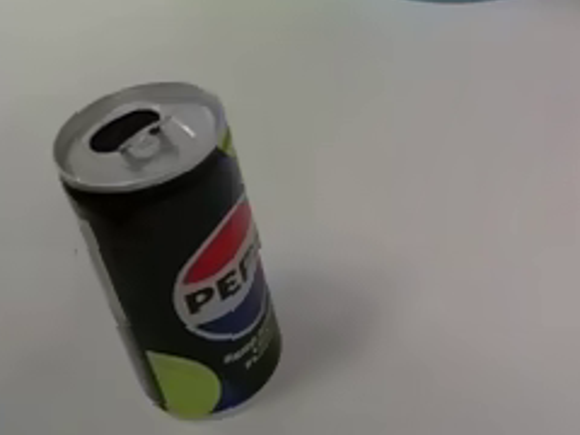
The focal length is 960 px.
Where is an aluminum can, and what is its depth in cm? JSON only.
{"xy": [172, 252], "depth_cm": 27.9}
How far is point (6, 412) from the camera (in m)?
0.333
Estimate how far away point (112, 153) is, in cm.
28.1
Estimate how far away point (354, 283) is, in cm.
36.4
